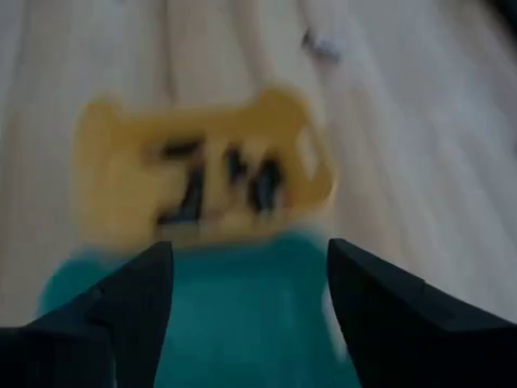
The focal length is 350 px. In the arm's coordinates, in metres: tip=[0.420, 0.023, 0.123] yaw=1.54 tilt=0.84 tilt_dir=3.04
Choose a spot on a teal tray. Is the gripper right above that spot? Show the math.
Teal tray: pixel (247, 338)
Where the gripper would land: (211, 319)
Gap right in the image ~ 0.022 m
Gap up in the image ~ -0.011 m
Image right, in the arm's axes = (cos(yaw), sin(yaw)) = (cos(1.54), sin(1.54)) = (0.031, 1.000)
Image up, in the arm's axes = (-sin(yaw), cos(yaw)) = (-1.000, 0.031)
Move = gap right * image right + gap up * image up = 0.022 * (0.031, 1.000) + (-0.011) * (-1.000, 0.031) = (0.012, 0.022) m
Target = tip + move = (0.420, 0.023) + (0.012, 0.022) = (0.432, 0.045) m
Length of the move = sqrt(0.012**2 + 0.022**2) = 0.025 m
Lined up (within 0.02 m)? 0.025 >= 0.02, so no
